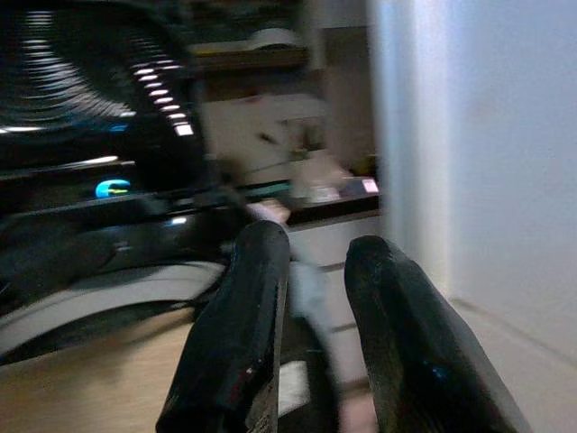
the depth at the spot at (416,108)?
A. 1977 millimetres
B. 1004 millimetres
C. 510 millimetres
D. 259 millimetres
D

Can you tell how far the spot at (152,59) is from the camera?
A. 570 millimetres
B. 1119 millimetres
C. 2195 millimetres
A

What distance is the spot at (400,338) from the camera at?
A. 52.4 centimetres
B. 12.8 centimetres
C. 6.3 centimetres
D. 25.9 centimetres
C

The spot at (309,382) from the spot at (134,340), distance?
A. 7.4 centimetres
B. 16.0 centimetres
B

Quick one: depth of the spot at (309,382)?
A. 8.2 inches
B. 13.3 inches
B

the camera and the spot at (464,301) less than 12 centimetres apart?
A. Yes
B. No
B

